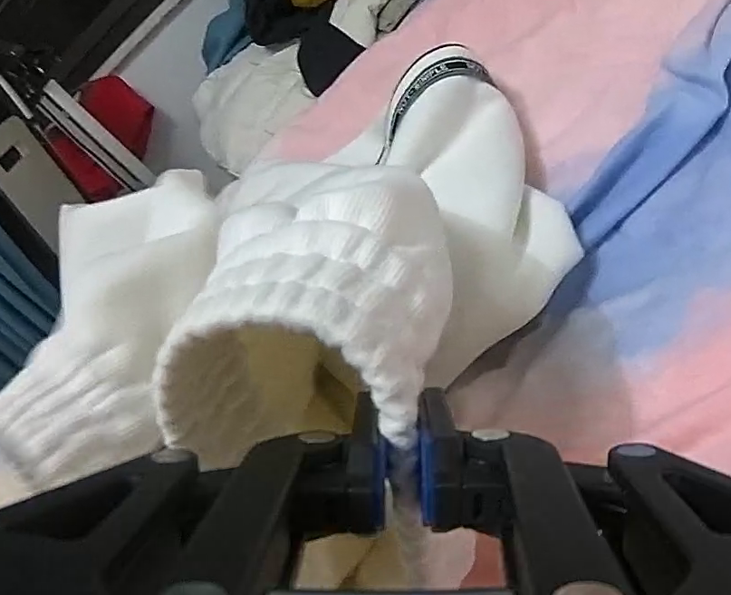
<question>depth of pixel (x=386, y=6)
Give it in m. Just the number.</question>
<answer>1.109</answer>
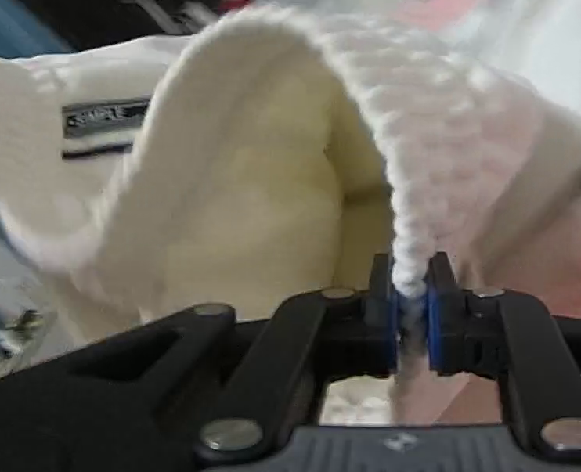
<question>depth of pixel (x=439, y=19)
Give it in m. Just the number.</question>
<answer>0.552</answer>
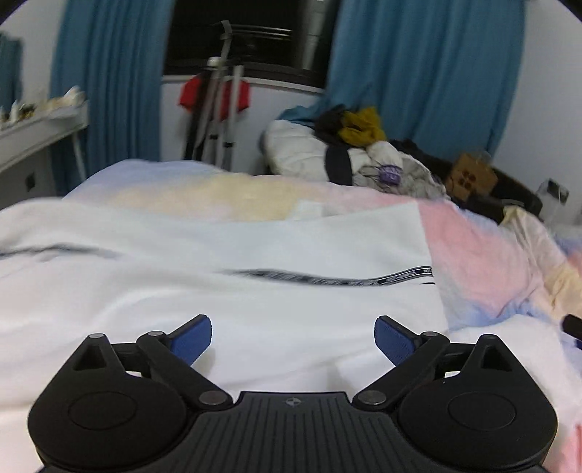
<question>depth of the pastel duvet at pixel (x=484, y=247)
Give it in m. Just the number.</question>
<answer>0.617</answer>
